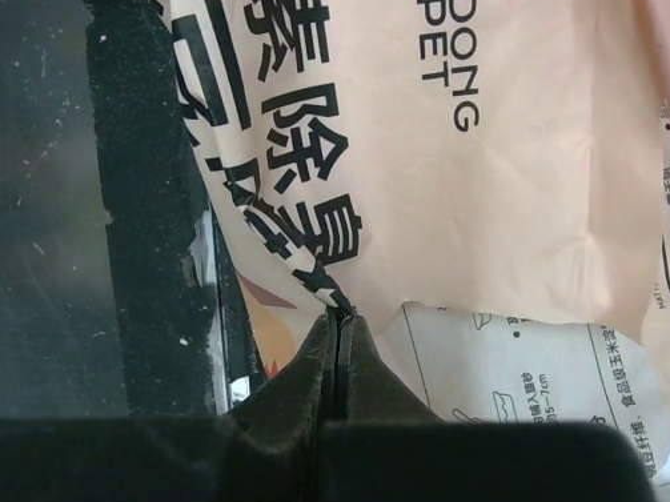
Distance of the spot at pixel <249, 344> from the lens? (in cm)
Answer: 28.1 cm
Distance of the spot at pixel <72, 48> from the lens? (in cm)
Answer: 27.6 cm
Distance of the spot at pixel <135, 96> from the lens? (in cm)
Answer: 27.2 cm
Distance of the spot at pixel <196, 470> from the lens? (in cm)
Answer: 3.4 cm
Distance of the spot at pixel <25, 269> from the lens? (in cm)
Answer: 30.6 cm
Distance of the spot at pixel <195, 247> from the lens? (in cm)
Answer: 27.4 cm
